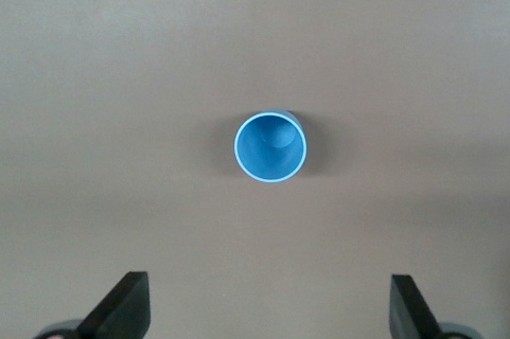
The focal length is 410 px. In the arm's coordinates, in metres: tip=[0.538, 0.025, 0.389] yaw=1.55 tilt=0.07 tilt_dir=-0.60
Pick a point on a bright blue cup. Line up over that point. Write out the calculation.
Bright blue cup: pixel (270, 147)
Spot straight below the gripper: (300, 129)
Gap right in the image: about -0.040 m
Gap up in the image: about -0.024 m
Image right, in the arm's axes = (cos(yaw), sin(yaw)) = (cos(1.55), sin(1.55)) = (0.021, 1.000)
Image up, in the arm's axes = (-sin(yaw), cos(yaw)) = (-1.000, 0.021)
Move = gap right * image right + gap up * image up = -0.040 * (0.021, 1.000) + (-0.024) * (-1.000, 0.021) = (0.023, -0.041) m
New position = tip + move = (0.538, 0.025) + (0.023, -0.041) = (0.561, -0.016) m
Distance to move = sqrt(0.023^2 + (-0.041)^2) = 0.047 m
Already lined up (within 0.02 m)? 0.047 >= 0.02, so no
